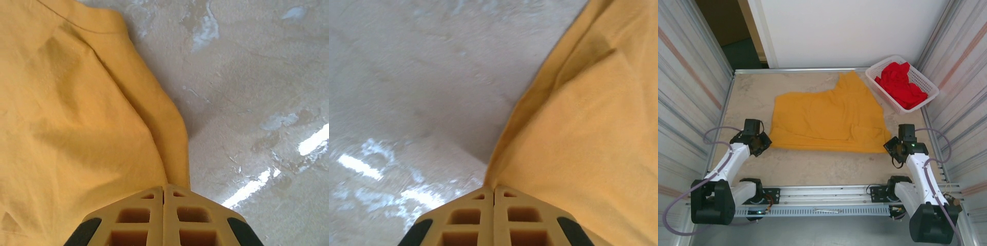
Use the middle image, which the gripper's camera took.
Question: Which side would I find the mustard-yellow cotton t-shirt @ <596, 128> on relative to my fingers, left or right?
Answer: right

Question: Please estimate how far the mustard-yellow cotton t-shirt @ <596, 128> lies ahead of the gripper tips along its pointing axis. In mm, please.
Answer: roughly 60 millimetres

